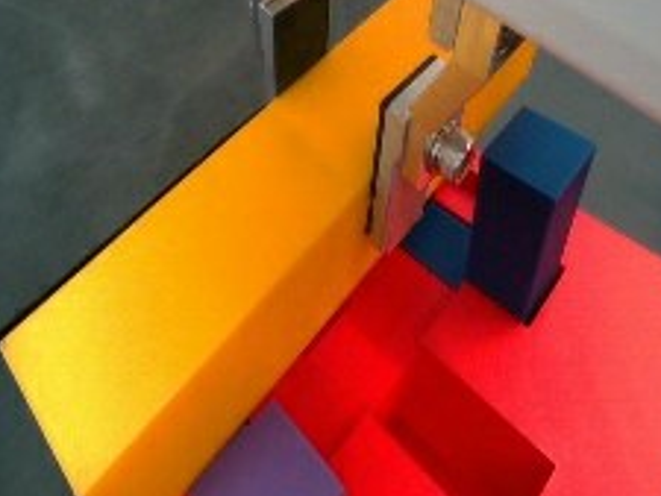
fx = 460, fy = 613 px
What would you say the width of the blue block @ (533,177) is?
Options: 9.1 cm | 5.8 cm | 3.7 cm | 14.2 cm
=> 3.7 cm
